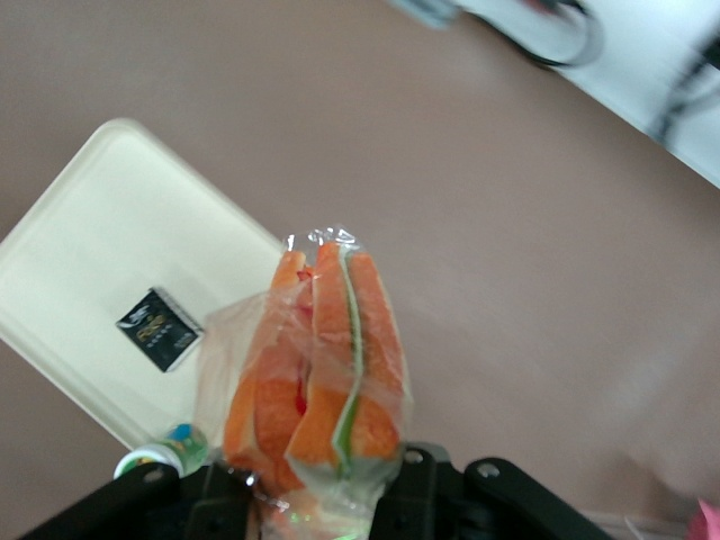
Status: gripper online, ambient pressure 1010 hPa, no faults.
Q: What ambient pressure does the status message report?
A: The reported ambient pressure is 1010 hPa.
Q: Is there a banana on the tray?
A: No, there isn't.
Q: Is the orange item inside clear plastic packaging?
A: Yes, it is wrapped in clear plastic.
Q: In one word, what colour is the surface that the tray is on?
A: Brown
Q: I need to know: is the black packet located at [159, 327] over 80 centimeters from the camera? Return a boolean.
A: false
